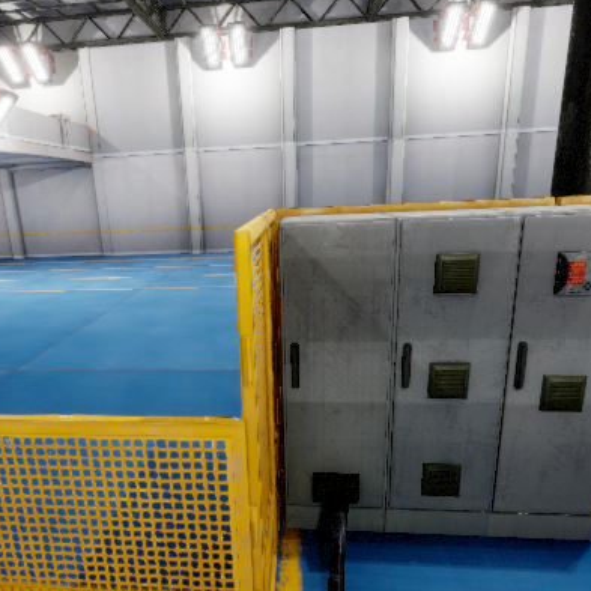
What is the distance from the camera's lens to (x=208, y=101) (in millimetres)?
18835

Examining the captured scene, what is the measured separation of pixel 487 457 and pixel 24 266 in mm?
18434

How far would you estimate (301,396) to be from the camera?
3.19m

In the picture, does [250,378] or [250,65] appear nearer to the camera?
[250,378]

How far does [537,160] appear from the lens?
19.3 metres

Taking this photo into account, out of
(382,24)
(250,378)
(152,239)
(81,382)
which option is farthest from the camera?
(152,239)

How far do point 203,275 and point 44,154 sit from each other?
700cm

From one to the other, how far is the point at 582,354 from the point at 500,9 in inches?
745

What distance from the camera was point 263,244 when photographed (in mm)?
2683

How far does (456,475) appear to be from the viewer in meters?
3.27

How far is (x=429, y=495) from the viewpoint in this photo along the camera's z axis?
10.9 feet

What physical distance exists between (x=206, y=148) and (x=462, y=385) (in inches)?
704

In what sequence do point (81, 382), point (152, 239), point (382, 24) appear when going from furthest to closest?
1. point (152, 239)
2. point (382, 24)
3. point (81, 382)

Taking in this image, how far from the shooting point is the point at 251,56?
1851 centimetres

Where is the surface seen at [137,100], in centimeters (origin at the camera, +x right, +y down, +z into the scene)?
(-629, -760, 1879)

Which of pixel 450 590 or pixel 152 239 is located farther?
pixel 152 239

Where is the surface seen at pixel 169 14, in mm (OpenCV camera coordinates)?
(-4834, -10425, 18245)

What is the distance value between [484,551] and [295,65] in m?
18.3

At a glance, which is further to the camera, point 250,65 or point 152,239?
point 152,239

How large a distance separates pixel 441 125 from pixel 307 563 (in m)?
18.6

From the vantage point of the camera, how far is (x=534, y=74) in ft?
61.4

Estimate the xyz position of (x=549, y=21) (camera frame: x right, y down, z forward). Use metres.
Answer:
(8.55, -9.32, 18.39)

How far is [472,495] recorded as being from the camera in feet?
10.9
